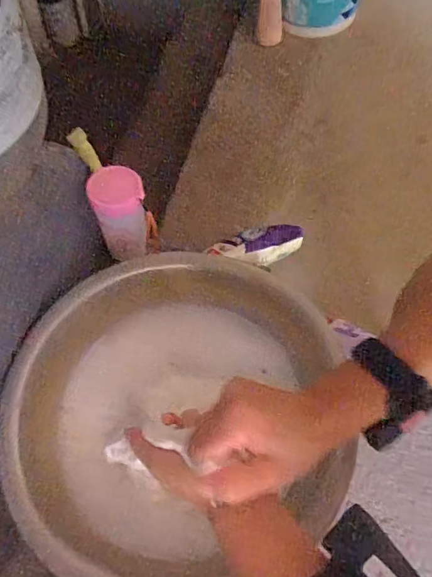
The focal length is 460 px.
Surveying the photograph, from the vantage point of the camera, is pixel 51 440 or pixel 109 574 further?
pixel 51 440

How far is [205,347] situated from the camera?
62.7cm

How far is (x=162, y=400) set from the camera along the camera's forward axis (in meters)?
0.601

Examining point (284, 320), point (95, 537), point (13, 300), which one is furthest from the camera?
point (284, 320)

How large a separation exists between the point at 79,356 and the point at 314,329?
30.9cm

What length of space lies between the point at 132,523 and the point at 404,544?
0.506 metres

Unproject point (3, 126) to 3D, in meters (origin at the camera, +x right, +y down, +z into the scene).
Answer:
(-0.207, -0.158, 0.445)

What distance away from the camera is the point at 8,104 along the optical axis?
0.441 m

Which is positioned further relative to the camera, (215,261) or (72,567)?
(215,261)

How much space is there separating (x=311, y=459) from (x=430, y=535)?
0.611m

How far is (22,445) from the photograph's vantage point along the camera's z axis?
0.522 metres

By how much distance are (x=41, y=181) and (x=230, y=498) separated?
1.442ft

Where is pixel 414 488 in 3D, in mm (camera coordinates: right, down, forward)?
(350, 352, 806)

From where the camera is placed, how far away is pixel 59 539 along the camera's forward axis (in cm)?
47.1

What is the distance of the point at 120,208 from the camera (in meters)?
0.620

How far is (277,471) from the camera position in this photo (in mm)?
318

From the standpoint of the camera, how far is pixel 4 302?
1.816 ft

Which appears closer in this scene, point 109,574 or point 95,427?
point 109,574

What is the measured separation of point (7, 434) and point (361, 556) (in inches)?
16.24

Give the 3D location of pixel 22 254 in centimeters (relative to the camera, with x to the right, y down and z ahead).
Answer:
(-23.7, -4.2, 55.9)

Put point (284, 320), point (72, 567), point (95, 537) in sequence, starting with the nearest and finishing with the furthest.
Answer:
point (72, 567) → point (95, 537) → point (284, 320)

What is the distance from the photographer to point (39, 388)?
21.95 inches

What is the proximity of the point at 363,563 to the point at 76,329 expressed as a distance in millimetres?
426
